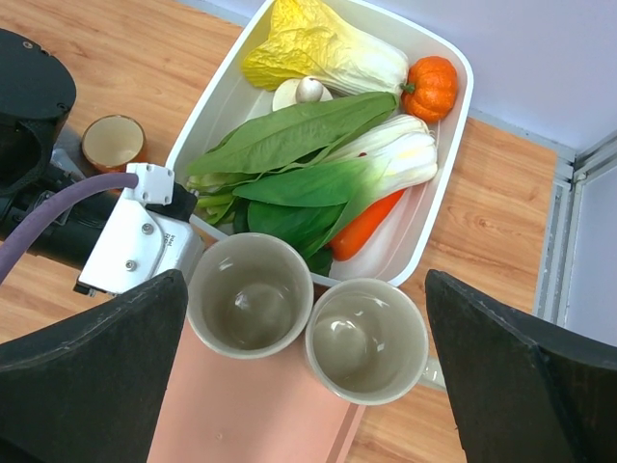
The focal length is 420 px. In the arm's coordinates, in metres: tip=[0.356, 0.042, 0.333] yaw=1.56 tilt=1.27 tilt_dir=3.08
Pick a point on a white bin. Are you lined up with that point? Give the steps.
White bin: pixel (223, 96)
Where the gripper would land if it went straight down: (260, 356)
Gap right in the image ~ -0.058 m
Gap up in the image ~ 0.279 m
Image right, in the arm's axes = (cos(yaw), sin(yaw)) = (cos(1.56), sin(1.56)) = (0.011, 1.000)
Image up, in the arm's axes = (-sin(yaw), cos(yaw)) = (-1.000, 0.011)
Move = gap right * image right + gap up * image up = -0.058 * (0.011, 1.000) + 0.279 * (-1.000, 0.011) = (-0.280, -0.055) m
New position = tip + move = (0.356, 0.042) + (-0.280, -0.055) = (0.076, -0.013) m
Length of the move = sqrt((-0.280)**2 + (-0.055)**2) = 0.285 m
Lined up (within 0.02 m)? 0.285 >= 0.02, so no
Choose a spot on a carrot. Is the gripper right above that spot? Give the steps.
Carrot: pixel (367, 225)
Where the gripper would land if it went straight down: (260, 356)
Gap right in the image ~ 0.111 m
Gap up in the image ~ 0.138 m
Image right, in the arm's axes = (cos(yaw), sin(yaw)) = (cos(1.56), sin(1.56)) = (0.011, 1.000)
Image up, in the arm's axes = (-sin(yaw), cos(yaw)) = (-1.000, 0.011)
Move = gap right * image right + gap up * image up = 0.111 * (0.011, 1.000) + 0.138 * (-1.000, 0.011) = (-0.137, 0.113) m
New position = tip + move = (0.356, 0.042) + (-0.137, 0.113) = (0.219, 0.155) m
Length of the move = sqrt((-0.137)**2 + 0.113**2) = 0.178 m
Lined up (within 0.02 m)? 0.178 >= 0.02, so no
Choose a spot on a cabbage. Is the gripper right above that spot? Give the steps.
Cabbage: pixel (331, 43)
Where the gripper would land if it went straight down: (260, 356)
Gap right in the image ~ 0.062 m
Gap up in the image ~ 0.343 m
Image right, in the arm's axes = (cos(yaw), sin(yaw)) = (cos(1.56), sin(1.56)) = (0.011, 1.000)
Image up, in the arm's axes = (-sin(yaw), cos(yaw)) = (-1.000, 0.011)
Move = gap right * image right + gap up * image up = 0.062 * (0.011, 1.000) + 0.343 * (-1.000, 0.011) = (-0.342, 0.066) m
New position = tip + move = (0.356, 0.042) + (-0.342, 0.066) = (0.014, 0.108) m
Length of the move = sqrt((-0.342)**2 + 0.066**2) = 0.348 m
Lined up (within 0.02 m)? 0.348 >= 0.02, so no
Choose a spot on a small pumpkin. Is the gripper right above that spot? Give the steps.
Small pumpkin: pixel (431, 87)
Where the gripper would land if it went straight down: (260, 356)
Gap right in the image ~ 0.187 m
Gap up in the image ~ 0.305 m
Image right, in the arm's axes = (cos(yaw), sin(yaw)) = (cos(1.56), sin(1.56)) = (0.011, 1.000)
Image up, in the arm's axes = (-sin(yaw), cos(yaw)) = (-1.000, 0.011)
Move = gap right * image right + gap up * image up = 0.187 * (0.011, 1.000) + 0.305 * (-1.000, 0.011) = (-0.303, 0.190) m
New position = tip + move = (0.356, 0.042) + (-0.303, 0.190) = (0.053, 0.232) m
Length of the move = sqrt((-0.303)**2 + 0.190**2) = 0.358 m
Lined up (within 0.02 m)? 0.358 >= 0.02, so no
